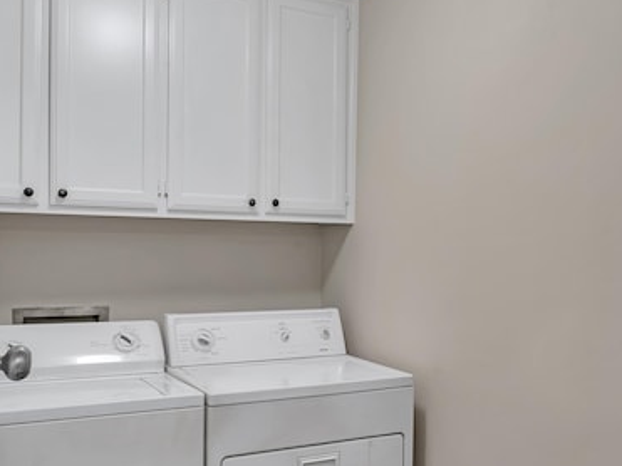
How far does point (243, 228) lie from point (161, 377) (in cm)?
81

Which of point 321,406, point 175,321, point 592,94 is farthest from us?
point 175,321

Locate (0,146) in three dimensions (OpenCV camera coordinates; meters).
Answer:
(-0.97, -0.27, 2.21)

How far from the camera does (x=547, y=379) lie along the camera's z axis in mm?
1765

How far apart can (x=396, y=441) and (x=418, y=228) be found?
0.74 m

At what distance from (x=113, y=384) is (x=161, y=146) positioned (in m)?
0.84

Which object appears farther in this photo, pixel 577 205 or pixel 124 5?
pixel 124 5

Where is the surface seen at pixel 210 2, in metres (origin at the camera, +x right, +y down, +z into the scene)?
(-0.36, -0.83, 2.50)

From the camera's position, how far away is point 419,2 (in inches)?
92.9

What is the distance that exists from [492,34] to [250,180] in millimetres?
1044

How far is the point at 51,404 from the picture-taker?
1857 mm

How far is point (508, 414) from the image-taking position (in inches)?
74.9

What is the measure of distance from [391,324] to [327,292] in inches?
21.5

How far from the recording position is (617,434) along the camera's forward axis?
61.0 inches

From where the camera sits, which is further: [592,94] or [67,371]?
[67,371]

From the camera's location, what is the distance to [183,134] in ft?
8.10

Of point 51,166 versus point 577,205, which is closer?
point 577,205

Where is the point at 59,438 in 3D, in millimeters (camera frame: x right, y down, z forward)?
(-661, 545, 1822)

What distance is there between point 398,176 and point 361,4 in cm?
77

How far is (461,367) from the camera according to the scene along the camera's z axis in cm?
210

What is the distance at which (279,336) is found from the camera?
2.61 metres

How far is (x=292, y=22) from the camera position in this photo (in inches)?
104

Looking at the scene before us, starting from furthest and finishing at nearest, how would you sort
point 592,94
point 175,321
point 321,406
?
point 175,321 → point 321,406 → point 592,94
